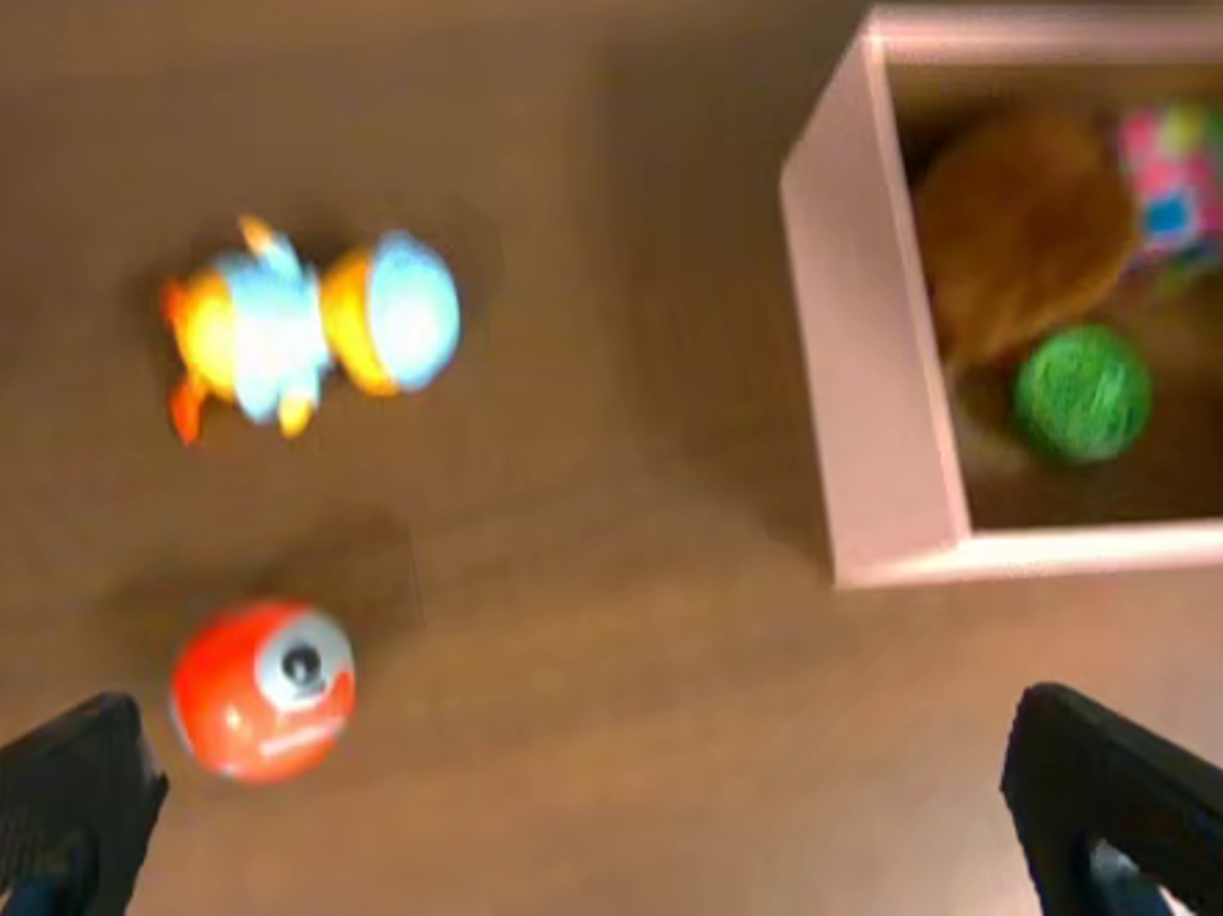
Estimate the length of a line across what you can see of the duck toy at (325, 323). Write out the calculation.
Physical size ≈ 10.4 cm
Endpoints: (174, 331), (458, 316)
Apparent size = sqrt((458 - 174)^2 + (331 - 316)^2) = 284 px
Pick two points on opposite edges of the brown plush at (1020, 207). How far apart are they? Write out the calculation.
Physical size ≈ 8.6 cm
Endpoints: (998, 118), (1050, 327)
Apparent size = sqrt((1050 - 998)^2 + (327 - 118)^2) = 215 px
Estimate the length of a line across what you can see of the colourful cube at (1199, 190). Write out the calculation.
Physical size ≈ 7.2 cm
Endpoints: (1196, 104), (1203, 276)
Apparent size = sqrt((1203 - 1196)^2 + (276 - 104)^2) = 172 px
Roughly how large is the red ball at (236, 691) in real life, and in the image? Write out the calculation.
Physical size ≈ 5.6 cm
Endpoints: (172, 691), (352, 691)
Apparent size = 352 - 172 = 180 px
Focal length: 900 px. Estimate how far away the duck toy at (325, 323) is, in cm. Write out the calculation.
Depth = focal length * physical size / apparent size = 900 * 10.4 / 284 = 33.0 cm
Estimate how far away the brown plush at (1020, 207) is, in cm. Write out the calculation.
Depth = focal length * physical size / apparent size = 900 * 8.6 / 215 = 36.0 cm
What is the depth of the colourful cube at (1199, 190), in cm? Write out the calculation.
Depth = focal length * physical size / apparent size = 900 * 7.2 / 172 = 37.7 cm
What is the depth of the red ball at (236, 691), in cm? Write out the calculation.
Depth = focal length * physical size / apparent size = 900 * 5.6 / 180 = 28.0 cm
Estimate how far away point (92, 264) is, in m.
0.377
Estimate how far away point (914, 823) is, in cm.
33.7
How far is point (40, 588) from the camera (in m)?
0.338
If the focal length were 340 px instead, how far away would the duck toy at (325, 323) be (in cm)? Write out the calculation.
Depth = focal length * physical size / apparent size = 340 * 10.4 / 284 = 12.5 cm
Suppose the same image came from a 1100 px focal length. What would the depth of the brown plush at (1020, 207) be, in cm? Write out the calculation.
Depth = focal length * physical size / apparent size = 1100 * 8.6 / 215 = 44.0 cm
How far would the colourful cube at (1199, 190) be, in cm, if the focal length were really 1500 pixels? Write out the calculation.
Depth = focal length * physical size / apparent size = 1500 * 7.2 / 172 = 62.8 cm
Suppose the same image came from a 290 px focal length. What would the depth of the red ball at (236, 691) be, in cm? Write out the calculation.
Depth = focal length * physical size / apparent size = 290 * 5.6 / 180 = 9.0 cm
